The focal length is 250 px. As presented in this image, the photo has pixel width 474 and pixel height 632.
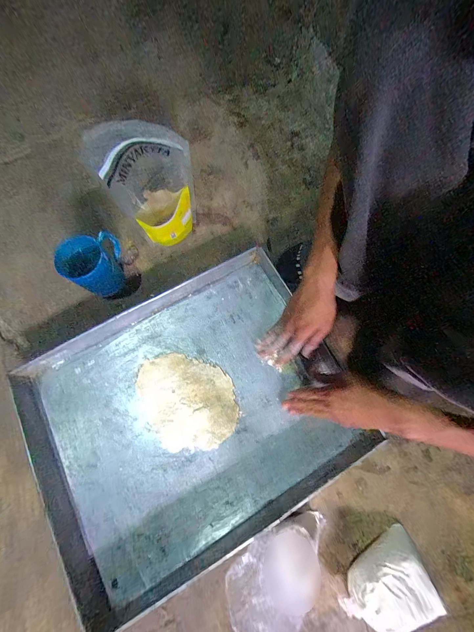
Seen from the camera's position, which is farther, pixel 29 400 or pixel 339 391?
pixel 29 400

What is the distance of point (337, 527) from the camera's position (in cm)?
41.1

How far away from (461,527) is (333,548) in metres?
0.22

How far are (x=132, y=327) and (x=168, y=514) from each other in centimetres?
32.9

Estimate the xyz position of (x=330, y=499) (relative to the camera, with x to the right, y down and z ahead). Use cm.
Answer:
(15.9, 31.3, 42.3)

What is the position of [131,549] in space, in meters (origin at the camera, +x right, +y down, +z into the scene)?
(-0.166, 0.368, 0.391)

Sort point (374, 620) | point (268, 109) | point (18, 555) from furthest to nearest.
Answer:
1. point (268, 109)
2. point (18, 555)
3. point (374, 620)

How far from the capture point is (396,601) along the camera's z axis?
1.146ft

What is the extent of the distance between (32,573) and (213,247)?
0.63 meters

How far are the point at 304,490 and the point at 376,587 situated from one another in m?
0.14

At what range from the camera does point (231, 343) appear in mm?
495

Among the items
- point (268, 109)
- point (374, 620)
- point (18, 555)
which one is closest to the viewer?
point (374, 620)

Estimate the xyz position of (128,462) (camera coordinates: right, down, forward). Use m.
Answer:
(-0.188, 0.255, 0.431)

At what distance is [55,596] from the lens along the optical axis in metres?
0.37

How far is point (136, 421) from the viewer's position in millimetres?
448

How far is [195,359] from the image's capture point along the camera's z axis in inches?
18.94

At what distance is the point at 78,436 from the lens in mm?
436

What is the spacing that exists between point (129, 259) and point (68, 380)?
267 millimetres

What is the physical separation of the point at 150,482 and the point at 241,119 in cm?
85.0

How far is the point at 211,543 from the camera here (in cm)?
39.5

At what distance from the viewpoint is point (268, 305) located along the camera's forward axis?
51.3 cm

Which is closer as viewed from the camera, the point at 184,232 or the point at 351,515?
the point at 351,515

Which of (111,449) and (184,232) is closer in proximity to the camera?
(111,449)
